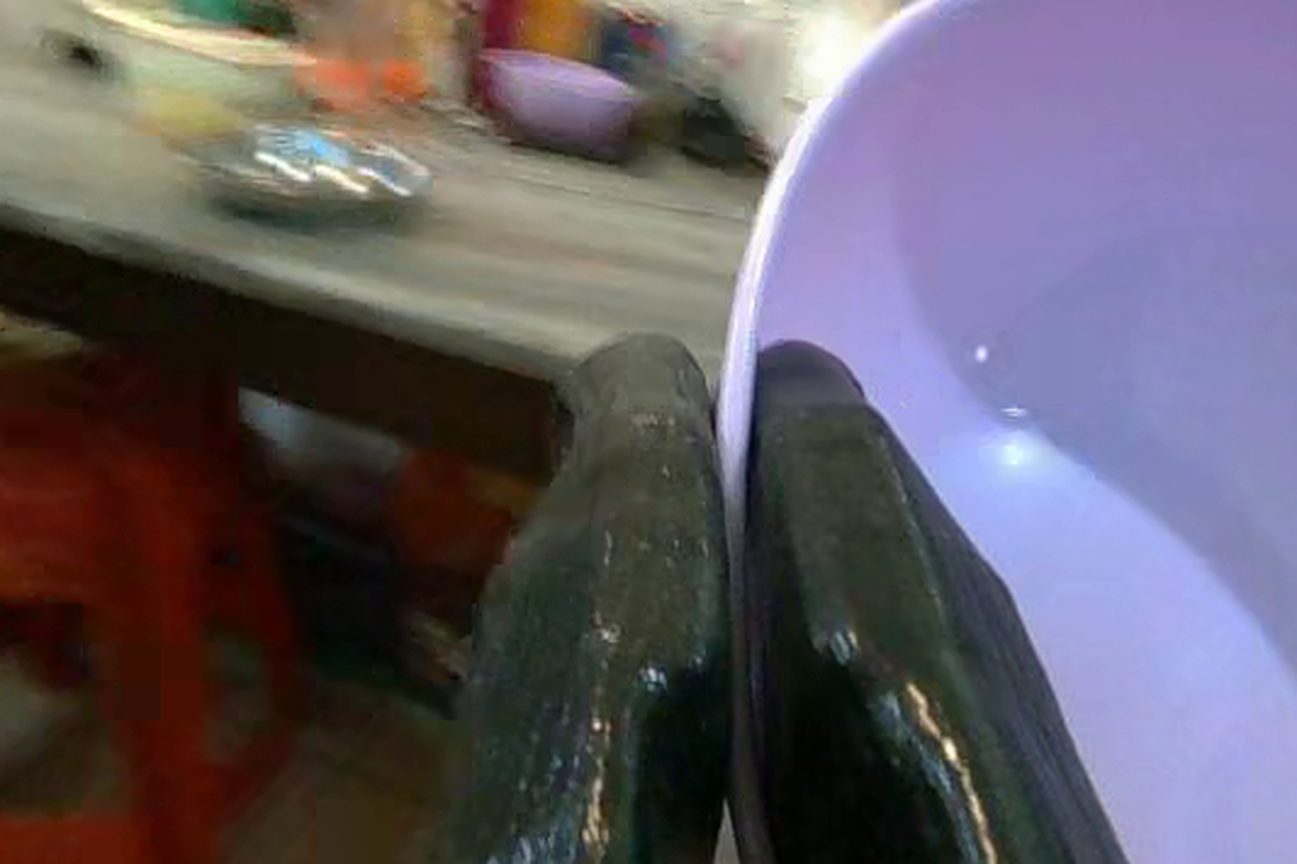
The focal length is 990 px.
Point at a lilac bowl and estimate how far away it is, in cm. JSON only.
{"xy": [565, 103], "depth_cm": 96.3}
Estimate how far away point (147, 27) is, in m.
0.964
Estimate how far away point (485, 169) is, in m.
0.843
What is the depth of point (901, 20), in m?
0.095
